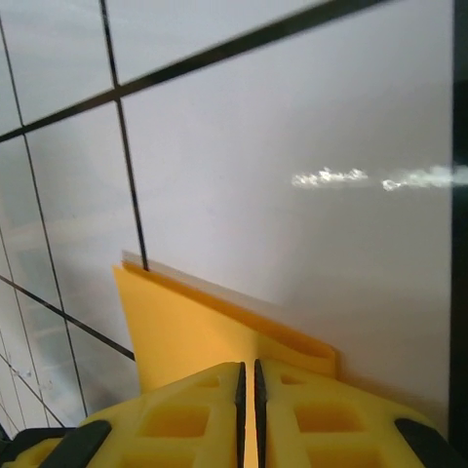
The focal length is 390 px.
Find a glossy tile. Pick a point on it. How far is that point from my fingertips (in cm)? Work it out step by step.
Where the fingertips would meet: at (250, 380), depth ~ 9.3 cm
Glossy tile: at (14, 195), depth ~ 22.9 cm
Ahead = object depth - fingertip depth = 22.9 - 9.3 = 13.6 cm
Right of the fingertips ~ -13.9 cm
Down from the fingertips ~ -6.0 cm
Straight-line distance = sqrt(ahead**2 + right**2 + down**2) = sqrt(13.6**2 + (-13.9)**2 + (-6.0)**2) = 20.4 cm
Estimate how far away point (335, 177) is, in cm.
7.3
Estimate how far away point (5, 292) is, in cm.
31.1
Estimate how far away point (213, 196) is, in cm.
10.0
